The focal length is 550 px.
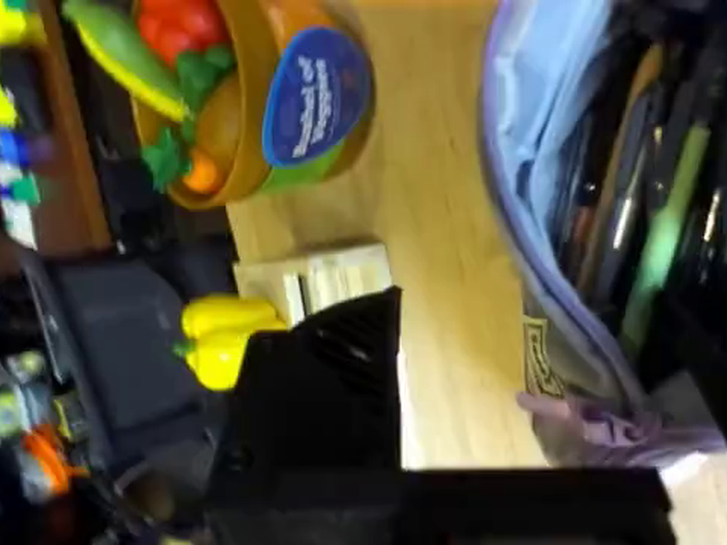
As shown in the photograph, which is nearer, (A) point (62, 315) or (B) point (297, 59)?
(B) point (297, 59)

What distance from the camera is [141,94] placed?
352 mm

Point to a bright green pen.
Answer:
[665, 227]

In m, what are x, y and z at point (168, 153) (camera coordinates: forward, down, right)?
(0.319, -0.067, -0.109)

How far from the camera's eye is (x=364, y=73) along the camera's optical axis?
0.336 m

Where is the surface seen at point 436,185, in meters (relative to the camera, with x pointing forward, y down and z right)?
(0.324, -0.051, 0.044)

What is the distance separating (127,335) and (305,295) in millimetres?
881

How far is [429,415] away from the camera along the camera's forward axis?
365mm

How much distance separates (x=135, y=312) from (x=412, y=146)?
3.131 ft

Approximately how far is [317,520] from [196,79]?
25.8 cm

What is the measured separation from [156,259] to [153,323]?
0.138 meters

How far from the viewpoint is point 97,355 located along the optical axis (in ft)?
3.570

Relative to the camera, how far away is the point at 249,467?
0.355 feet

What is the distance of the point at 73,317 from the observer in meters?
1.080

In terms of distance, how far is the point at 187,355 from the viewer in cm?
35.2

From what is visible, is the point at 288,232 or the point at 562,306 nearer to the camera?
the point at 562,306

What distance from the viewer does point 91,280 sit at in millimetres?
1109

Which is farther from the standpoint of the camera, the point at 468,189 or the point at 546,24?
the point at 468,189
